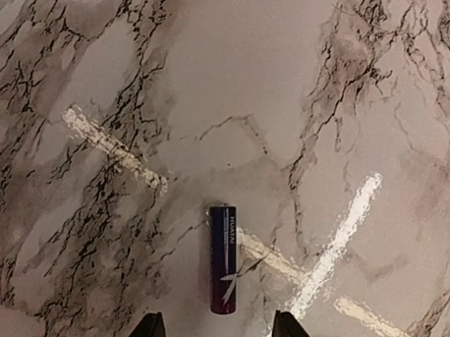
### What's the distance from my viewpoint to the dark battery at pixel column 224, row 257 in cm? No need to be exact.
about 12cm

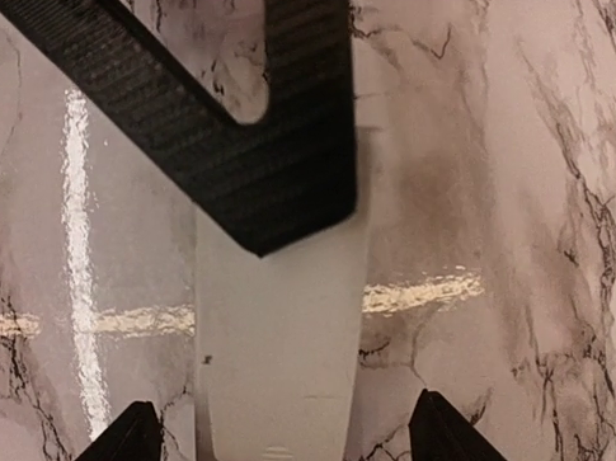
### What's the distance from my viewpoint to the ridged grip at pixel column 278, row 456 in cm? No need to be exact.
about 7cm

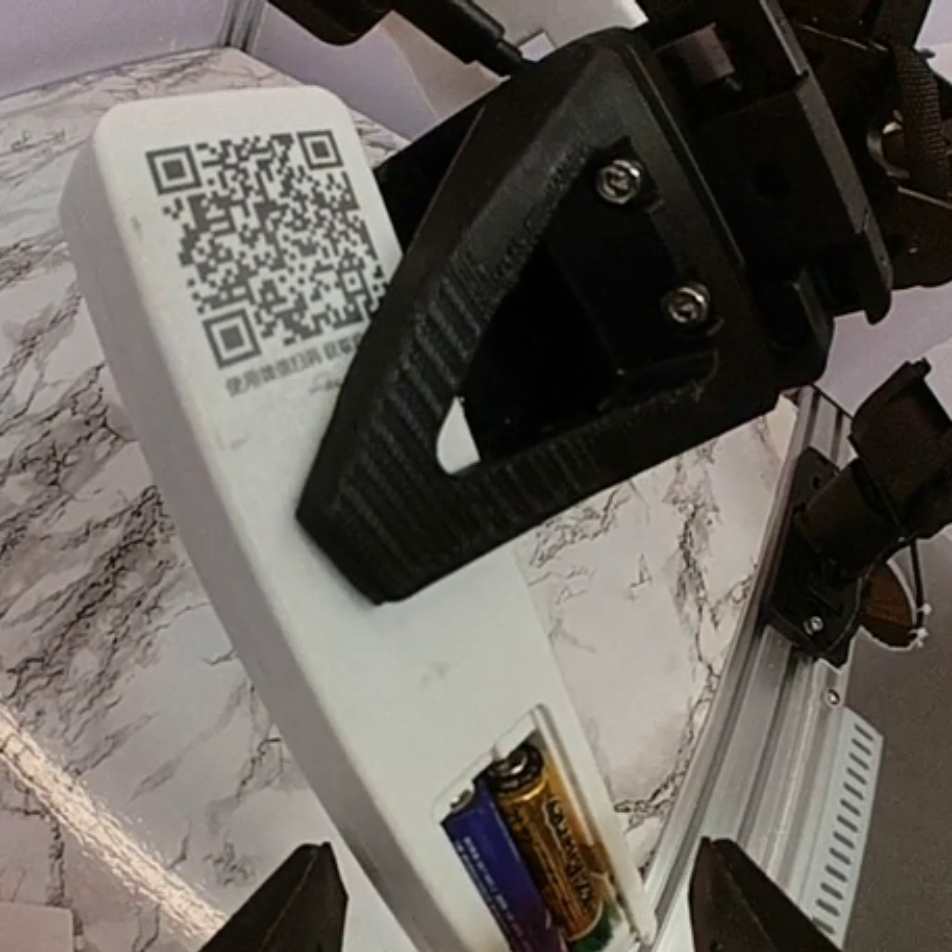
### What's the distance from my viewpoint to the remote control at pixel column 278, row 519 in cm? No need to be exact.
about 7cm

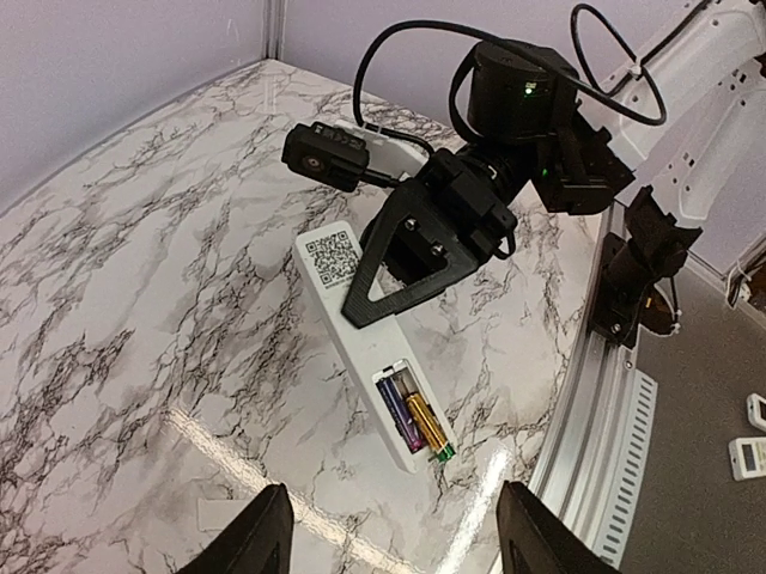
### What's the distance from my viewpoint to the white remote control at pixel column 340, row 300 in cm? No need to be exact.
about 22cm

